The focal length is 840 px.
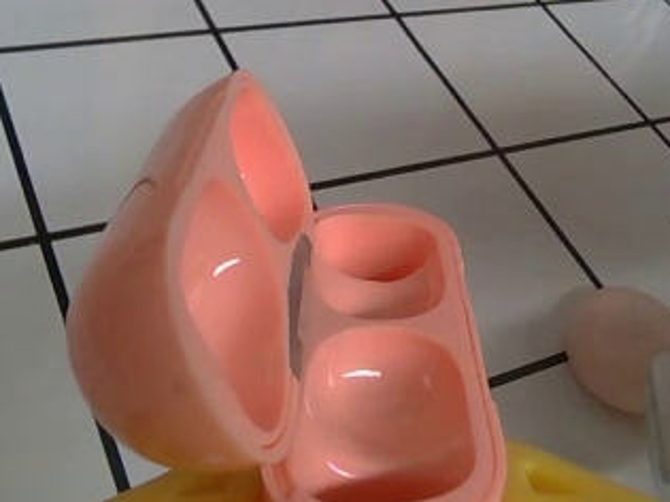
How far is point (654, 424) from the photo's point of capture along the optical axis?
0.665 feet

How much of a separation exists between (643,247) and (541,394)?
0.330ft

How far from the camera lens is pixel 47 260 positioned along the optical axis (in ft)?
0.933

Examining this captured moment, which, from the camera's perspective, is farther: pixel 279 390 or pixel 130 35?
pixel 130 35

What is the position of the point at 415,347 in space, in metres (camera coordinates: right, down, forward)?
(0.008, 0.010, 0.086)

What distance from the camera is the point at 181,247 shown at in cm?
6.8

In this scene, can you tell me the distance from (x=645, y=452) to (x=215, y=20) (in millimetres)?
258

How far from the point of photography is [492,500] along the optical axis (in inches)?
2.79

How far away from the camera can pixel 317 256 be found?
103 millimetres

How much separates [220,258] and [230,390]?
1.3cm

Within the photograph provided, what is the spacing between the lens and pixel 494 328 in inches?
12.38

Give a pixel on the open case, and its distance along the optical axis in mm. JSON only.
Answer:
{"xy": [324, 373], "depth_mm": 84}

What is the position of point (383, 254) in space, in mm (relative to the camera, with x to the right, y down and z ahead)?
(6, 0, 110)

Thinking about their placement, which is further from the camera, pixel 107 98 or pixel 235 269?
pixel 107 98

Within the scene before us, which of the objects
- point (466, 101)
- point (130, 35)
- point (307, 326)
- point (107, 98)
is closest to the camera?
point (307, 326)

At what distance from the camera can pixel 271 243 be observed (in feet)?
0.298

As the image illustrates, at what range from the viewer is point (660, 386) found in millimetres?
206

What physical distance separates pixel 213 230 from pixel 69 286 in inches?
8.56
